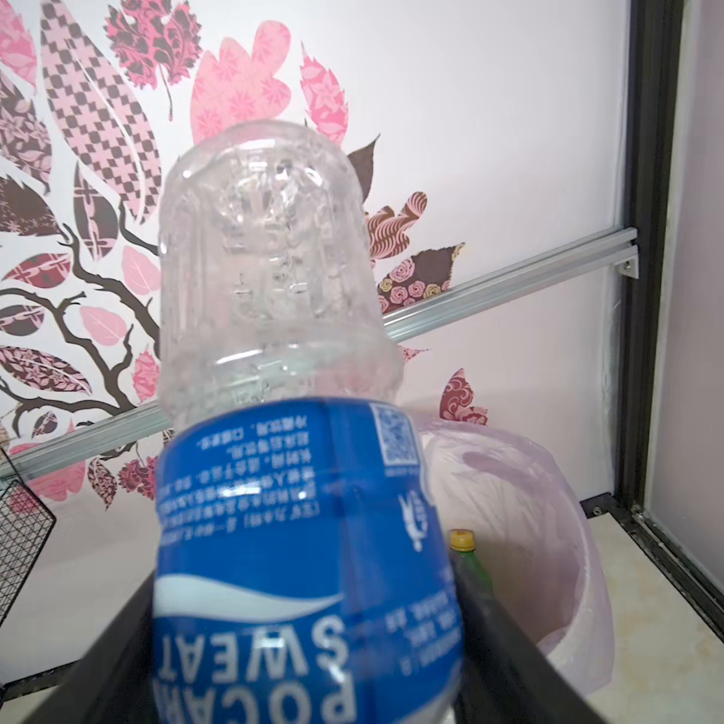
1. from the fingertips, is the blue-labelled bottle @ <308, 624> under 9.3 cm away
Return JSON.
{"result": true}
